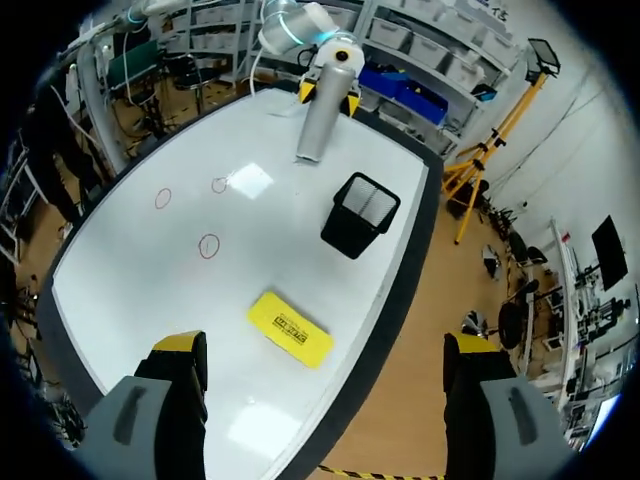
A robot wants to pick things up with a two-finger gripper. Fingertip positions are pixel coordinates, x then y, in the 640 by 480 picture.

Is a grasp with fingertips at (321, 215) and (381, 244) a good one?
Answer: Yes

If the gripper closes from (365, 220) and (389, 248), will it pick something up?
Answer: Yes

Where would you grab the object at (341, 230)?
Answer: [[326, 205], [379, 244]]

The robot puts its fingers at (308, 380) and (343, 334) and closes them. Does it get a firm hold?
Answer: No

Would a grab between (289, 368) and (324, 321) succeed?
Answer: Yes

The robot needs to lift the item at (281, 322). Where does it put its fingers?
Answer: [[272, 351], [304, 311]]

